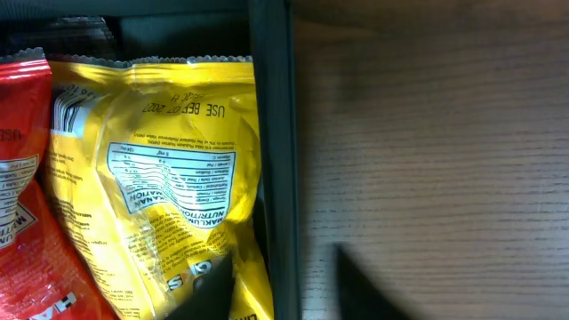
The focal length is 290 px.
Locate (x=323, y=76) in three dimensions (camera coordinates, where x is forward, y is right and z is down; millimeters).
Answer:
(125, 18, -36)

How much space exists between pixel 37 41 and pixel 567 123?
0.23 meters

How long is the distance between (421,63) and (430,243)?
0.303 ft

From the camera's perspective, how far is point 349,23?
118mm

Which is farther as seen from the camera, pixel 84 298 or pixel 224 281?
pixel 84 298

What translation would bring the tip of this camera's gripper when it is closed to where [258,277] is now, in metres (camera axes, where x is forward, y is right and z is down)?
(0.034, -0.010, 0.018)

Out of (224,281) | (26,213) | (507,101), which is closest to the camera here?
(224,281)

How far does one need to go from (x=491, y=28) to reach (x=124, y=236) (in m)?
0.17

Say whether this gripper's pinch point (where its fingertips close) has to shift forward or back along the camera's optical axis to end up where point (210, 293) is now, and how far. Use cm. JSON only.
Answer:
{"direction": "back", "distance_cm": 2.7}

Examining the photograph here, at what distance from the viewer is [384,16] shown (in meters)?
0.12

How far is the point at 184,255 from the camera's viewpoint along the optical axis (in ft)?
0.38

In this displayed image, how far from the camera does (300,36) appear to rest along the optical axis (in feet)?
0.39

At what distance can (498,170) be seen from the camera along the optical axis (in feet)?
0.45

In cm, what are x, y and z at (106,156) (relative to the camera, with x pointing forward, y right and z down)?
(9.6, -5.9, -0.1)

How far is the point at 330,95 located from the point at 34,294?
0.14 m

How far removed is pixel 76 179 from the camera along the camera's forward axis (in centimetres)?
10.2

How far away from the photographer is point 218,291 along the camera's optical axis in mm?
74

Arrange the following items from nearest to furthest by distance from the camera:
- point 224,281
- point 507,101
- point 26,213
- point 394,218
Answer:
1. point 224,281
2. point 26,213
3. point 507,101
4. point 394,218

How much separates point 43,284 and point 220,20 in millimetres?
125

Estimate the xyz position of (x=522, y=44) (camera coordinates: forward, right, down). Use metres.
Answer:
(0.116, 0.098, -0.047)

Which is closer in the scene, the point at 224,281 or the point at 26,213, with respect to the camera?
the point at 224,281

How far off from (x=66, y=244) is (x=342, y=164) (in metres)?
0.12

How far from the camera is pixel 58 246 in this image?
114mm

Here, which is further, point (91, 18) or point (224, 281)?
point (91, 18)

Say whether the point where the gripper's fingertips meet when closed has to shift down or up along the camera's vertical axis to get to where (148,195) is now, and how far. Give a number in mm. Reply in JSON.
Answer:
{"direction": "up", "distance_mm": 22}

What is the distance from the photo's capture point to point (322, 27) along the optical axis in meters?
0.12

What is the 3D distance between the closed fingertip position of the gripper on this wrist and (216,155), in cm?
4.2
